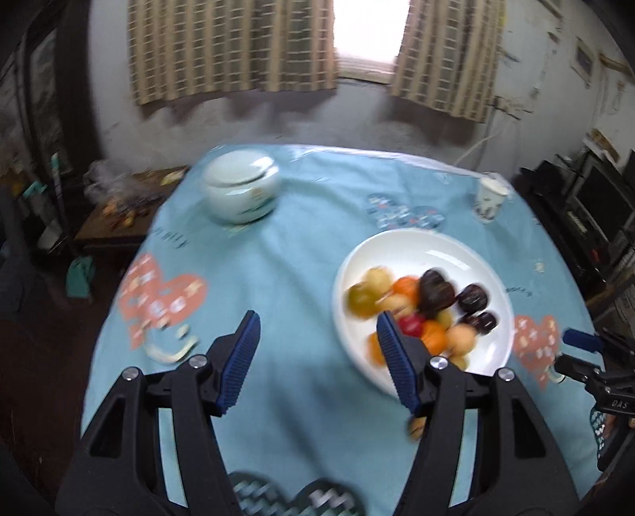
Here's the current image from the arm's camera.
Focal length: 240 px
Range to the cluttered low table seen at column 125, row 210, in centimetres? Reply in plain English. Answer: The camera sees the cluttered low table seen at column 125, row 210 at a depth of 75.6 cm.
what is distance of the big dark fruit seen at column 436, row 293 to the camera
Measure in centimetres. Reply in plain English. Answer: Measured from the camera, the big dark fruit seen at column 436, row 293 is 24.7 cm away.
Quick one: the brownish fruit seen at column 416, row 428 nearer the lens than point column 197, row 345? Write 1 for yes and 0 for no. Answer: 1
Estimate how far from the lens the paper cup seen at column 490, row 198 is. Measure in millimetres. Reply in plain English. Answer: The paper cup seen at column 490, row 198 lies at roughly 399 mm from the camera.
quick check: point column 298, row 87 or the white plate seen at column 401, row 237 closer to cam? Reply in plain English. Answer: Of the white plate seen at column 401, row 237 and point column 298, row 87, the one nearer the lens is the white plate seen at column 401, row 237.
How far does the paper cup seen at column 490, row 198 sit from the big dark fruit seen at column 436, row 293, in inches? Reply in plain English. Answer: The real-world distance between the big dark fruit seen at column 436, row 293 and the paper cup seen at column 490, row 198 is approximately 12.2 in.
